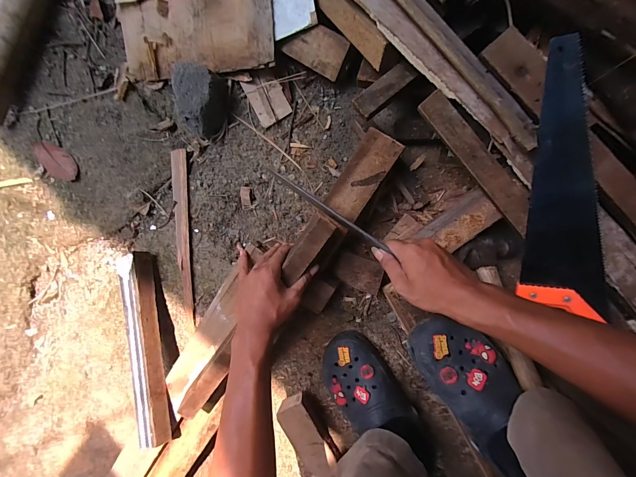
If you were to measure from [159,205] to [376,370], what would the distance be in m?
0.530

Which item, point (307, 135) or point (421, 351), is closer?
point (421, 351)

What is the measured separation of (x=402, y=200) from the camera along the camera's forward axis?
0.520 m

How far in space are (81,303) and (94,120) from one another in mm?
403

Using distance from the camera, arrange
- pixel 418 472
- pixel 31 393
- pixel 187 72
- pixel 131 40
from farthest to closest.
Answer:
pixel 31 393
pixel 131 40
pixel 187 72
pixel 418 472

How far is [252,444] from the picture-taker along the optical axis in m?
0.310

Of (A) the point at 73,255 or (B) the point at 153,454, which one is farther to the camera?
(A) the point at 73,255

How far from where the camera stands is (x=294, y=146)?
55.2 centimetres

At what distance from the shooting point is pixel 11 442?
2.172 feet

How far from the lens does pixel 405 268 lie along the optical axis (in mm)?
358

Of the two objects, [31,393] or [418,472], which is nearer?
[418,472]

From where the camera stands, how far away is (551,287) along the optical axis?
41.0 centimetres

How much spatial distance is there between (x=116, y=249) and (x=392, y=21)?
675mm

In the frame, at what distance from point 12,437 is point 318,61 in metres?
1.023

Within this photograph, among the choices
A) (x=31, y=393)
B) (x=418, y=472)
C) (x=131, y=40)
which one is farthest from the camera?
(x=31, y=393)

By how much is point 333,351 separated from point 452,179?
1.161 ft

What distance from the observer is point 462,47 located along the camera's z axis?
0.389m

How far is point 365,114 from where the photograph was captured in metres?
0.428

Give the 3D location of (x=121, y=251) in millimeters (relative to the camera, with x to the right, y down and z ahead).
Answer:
(-426, 28, 643)

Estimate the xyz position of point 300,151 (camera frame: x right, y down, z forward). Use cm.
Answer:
(-3.3, -16.2, 55.1)

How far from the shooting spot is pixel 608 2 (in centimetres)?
31.8

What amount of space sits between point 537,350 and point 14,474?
105.9 cm

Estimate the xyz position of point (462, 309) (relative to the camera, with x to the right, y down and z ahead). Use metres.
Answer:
(0.156, 0.077, 0.321)
